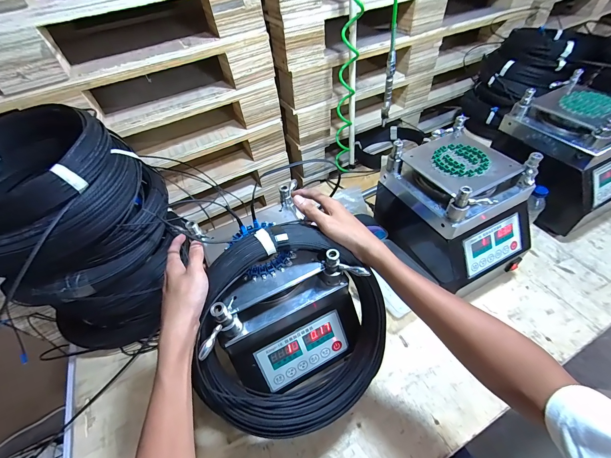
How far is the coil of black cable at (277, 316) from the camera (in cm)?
42.9
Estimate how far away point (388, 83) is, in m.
0.74
